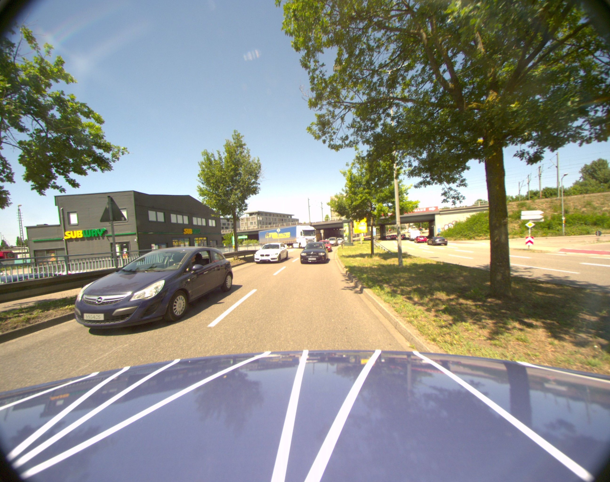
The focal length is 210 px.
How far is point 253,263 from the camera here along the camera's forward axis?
1603 centimetres

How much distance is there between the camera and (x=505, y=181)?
4213mm

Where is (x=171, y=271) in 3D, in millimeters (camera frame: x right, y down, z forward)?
(-3745, 764, 5952)

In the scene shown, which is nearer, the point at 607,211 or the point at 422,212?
the point at 607,211

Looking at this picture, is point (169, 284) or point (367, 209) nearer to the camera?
point (169, 284)

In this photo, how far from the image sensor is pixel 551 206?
37.7m

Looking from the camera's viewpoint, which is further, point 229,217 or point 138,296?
point 229,217

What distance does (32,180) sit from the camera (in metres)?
4.99

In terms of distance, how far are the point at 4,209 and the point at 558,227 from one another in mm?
53772

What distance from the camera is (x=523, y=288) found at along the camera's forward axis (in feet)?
19.5

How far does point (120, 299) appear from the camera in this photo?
3.70 meters

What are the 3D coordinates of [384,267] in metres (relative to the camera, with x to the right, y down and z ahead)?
(4.13, 1.26, 11.28)

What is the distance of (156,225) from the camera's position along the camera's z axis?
2239 cm

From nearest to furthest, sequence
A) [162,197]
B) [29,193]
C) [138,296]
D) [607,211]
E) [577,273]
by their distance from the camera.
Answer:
1. [138,296]
2. [29,193]
3. [577,273]
4. [162,197]
5. [607,211]

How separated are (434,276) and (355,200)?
6961 millimetres

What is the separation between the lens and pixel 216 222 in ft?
118

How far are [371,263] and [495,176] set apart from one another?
930 cm

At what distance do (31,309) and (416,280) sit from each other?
37.5 feet

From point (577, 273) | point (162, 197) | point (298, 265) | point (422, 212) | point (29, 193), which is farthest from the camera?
point (422, 212)

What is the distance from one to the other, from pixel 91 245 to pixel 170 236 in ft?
21.3

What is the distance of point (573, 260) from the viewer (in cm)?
1271

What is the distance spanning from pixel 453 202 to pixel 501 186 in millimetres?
2667

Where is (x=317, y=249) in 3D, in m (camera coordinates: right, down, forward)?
(0.92, 0.47, 17.12)
